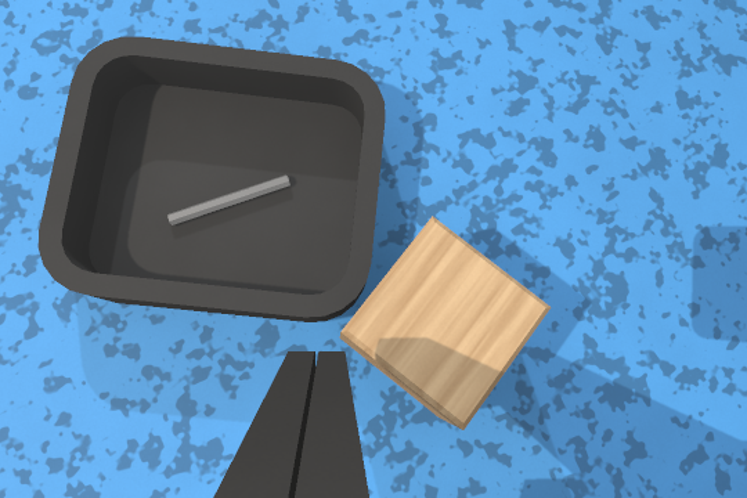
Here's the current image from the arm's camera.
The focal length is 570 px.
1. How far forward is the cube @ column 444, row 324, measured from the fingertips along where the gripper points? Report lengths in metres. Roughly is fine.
0.03
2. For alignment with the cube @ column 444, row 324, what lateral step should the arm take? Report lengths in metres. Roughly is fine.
0.03 to the right
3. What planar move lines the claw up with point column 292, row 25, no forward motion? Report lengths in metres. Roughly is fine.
0.02 to the left / 0.08 up
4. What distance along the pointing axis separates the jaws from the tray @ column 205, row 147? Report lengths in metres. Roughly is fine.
0.09
